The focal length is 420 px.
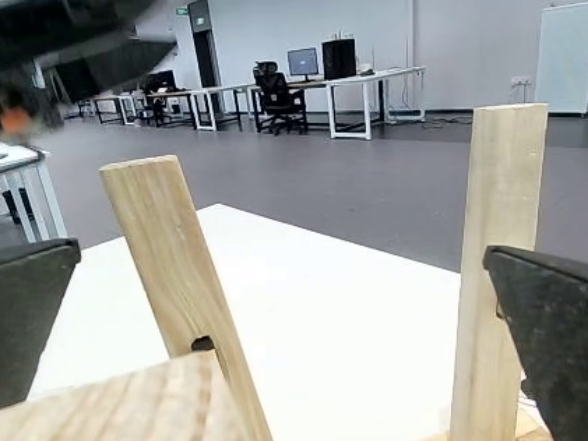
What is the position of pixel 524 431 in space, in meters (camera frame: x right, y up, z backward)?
(0.149, -0.137, -0.276)

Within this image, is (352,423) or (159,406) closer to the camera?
(159,406)

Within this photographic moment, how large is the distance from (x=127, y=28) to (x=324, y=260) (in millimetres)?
442

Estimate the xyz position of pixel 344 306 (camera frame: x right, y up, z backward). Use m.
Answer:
(0.057, -0.098, -0.484)

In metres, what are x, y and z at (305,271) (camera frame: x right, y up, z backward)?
(0.015, -0.070, -0.579)

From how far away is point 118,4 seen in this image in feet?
0.672

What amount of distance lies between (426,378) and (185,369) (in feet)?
1.134

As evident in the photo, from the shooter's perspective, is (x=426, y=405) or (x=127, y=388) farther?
(x=426, y=405)

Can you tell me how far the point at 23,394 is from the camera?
0.077m

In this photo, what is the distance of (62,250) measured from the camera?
88 mm

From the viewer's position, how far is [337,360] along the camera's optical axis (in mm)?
397

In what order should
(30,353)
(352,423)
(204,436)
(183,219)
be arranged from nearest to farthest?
1. (204,436)
2. (30,353)
3. (183,219)
4. (352,423)

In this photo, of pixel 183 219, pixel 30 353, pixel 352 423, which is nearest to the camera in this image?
pixel 30 353

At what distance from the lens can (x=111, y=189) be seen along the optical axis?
15.0 centimetres

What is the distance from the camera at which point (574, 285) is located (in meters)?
0.068

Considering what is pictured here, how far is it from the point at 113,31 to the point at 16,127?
69 mm

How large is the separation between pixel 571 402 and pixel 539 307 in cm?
1.6

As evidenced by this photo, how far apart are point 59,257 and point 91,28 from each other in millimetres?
161

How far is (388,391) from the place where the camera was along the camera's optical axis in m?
0.355

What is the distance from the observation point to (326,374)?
382mm

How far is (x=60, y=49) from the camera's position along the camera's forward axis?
0.202m

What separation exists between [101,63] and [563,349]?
25.1 centimetres
